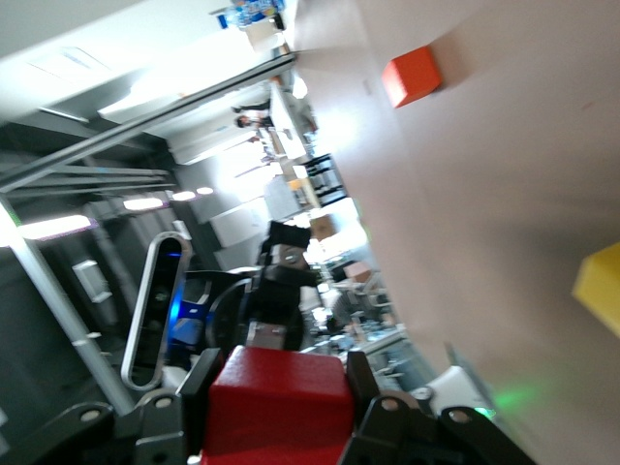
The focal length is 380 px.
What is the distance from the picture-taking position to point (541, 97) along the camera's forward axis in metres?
0.316

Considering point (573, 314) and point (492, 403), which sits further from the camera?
point (492, 403)

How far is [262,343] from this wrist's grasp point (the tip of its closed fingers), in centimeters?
7.7

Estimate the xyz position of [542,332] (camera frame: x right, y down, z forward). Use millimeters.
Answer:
(291, 125, 470)

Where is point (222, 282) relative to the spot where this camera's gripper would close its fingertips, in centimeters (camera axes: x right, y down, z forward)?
(-5.8, -2.3, 12.1)

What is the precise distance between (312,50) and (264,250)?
932 mm

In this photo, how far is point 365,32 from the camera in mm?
620

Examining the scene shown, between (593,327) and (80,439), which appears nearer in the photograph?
(80,439)

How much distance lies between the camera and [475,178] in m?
0.477

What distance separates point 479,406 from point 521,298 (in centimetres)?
46.1

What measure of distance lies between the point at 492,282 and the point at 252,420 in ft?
1.679

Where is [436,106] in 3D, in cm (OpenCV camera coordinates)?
(16.4, -16.9, 49.4)

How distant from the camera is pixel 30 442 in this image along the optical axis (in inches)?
3.82

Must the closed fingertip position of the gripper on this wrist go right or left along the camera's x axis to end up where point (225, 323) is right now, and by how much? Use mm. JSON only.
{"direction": "left", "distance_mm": 51}

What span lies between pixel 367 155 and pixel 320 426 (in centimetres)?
86.0

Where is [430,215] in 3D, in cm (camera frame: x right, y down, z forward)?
(21.5, -3.4, 68.5)

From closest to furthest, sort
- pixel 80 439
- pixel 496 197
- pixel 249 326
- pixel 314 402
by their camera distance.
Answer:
pixel 80 439 < pixel 314 402 < pixel 249 326 < pixel 496 197

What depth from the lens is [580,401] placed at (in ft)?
1.482

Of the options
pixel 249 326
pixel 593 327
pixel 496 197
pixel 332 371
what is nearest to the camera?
pixel 332 371

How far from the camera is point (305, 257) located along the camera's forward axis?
0.252 meters

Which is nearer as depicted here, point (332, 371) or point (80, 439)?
point (80, 439)

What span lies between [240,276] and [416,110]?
409mm

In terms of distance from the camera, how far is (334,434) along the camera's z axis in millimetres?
126

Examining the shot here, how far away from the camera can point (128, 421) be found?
0.110m

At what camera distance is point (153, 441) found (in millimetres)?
92

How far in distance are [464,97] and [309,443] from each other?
1.352 feet

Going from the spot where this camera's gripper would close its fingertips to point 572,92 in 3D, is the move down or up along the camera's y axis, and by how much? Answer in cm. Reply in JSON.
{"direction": "up", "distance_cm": 16.8}
